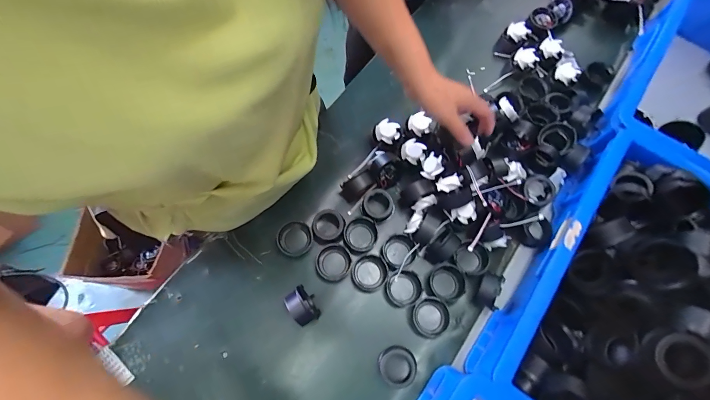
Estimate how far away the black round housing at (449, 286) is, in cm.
52.1
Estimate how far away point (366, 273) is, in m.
0.512
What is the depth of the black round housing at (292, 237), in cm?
53.3
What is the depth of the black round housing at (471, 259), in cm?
52.0
